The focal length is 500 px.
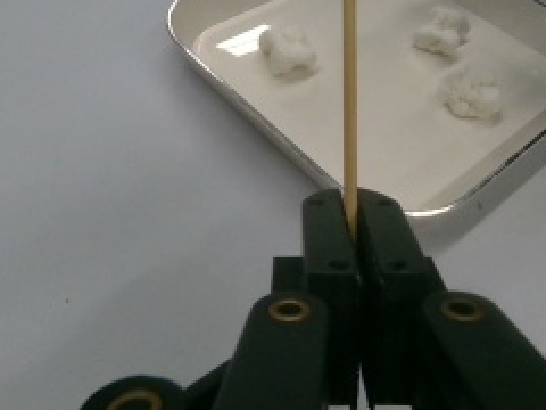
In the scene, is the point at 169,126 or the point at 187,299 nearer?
the point at 187,299

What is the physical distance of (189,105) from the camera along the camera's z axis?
20.4 centimetres

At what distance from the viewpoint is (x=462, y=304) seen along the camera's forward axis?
7.0 centimetres

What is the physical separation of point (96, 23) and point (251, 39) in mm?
74

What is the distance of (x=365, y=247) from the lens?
0.09 meters

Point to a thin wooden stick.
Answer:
[351, 67]

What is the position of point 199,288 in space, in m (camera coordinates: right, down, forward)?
(-0.023, 0.026, 0.156)

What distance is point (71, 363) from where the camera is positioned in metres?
0.14

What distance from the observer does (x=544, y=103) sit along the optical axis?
0.677ft

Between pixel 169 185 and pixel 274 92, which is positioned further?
pixel 274 92

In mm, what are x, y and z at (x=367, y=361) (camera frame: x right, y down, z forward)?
(15, 25, 80)

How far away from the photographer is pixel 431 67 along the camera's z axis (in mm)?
218

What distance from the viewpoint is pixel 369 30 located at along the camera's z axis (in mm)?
233

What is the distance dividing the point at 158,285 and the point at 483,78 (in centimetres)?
15.1

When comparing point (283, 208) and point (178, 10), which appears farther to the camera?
point (178, 10)

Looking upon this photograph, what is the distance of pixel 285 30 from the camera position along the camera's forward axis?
210 millimetres

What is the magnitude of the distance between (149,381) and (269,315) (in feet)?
0.06

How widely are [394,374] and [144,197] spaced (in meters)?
0.12
